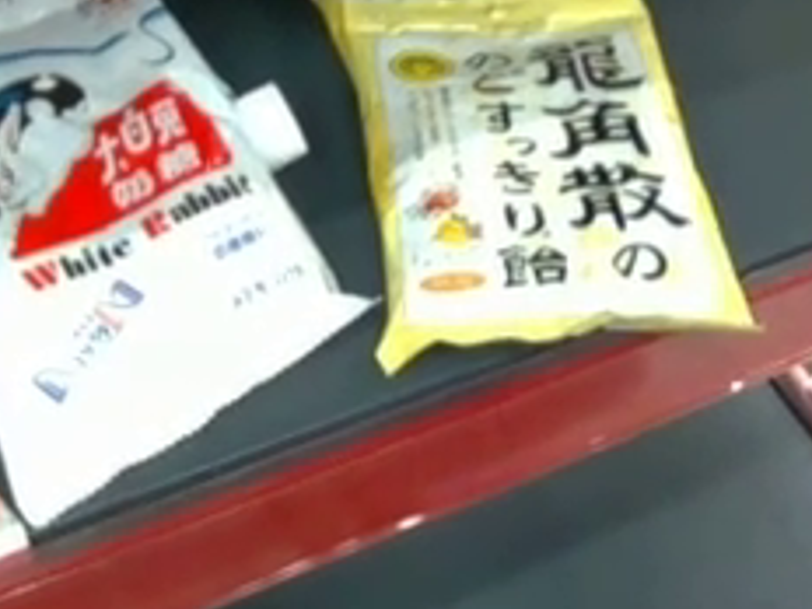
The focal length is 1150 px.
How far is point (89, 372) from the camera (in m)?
0.384
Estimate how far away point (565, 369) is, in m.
0.412
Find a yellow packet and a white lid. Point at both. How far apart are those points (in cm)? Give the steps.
Yellow packet: at (537, 187), depth ~ 43.5 cm
White lid: at (264, 113), depth ~ 45.6 cm
Gap in the image plane ~ 10.9 cm
Depth gap = 45.6 - 43.5 = 2.1 cm
Total distance = sqrt(gap in the image plane**2 + depth gap**2) = sqrt(10.9**2 + 2.1**2) = 11.1 cm
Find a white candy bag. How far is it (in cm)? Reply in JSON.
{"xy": [155, 295], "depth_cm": 39.7}
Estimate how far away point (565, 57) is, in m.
0.485
